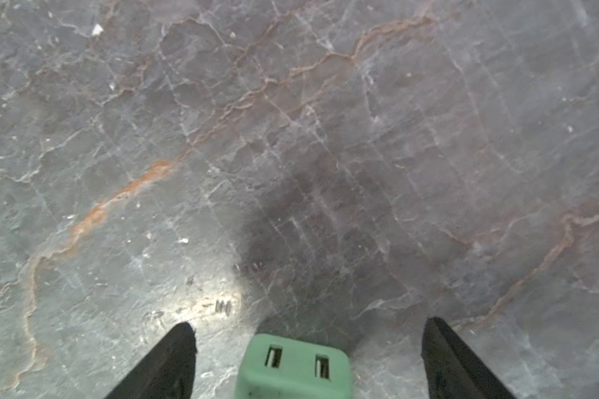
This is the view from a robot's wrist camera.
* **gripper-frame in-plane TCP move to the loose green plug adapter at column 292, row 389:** 5 mm to the left; 18 mm down
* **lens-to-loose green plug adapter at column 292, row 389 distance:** 101 mm
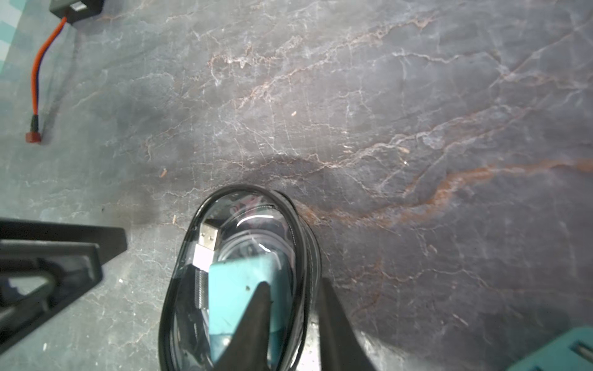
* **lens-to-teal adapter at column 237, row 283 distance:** 106 mm
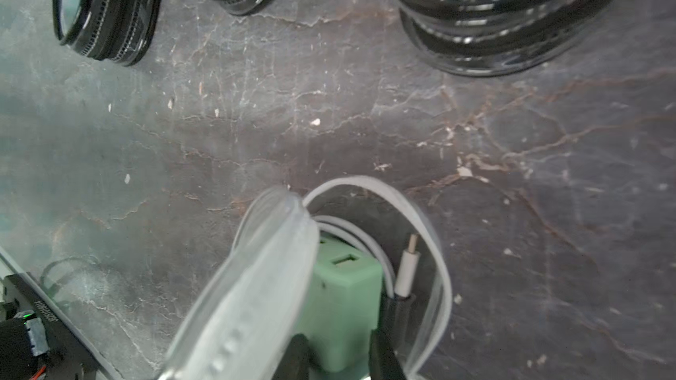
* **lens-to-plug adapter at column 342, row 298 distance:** 88 mm
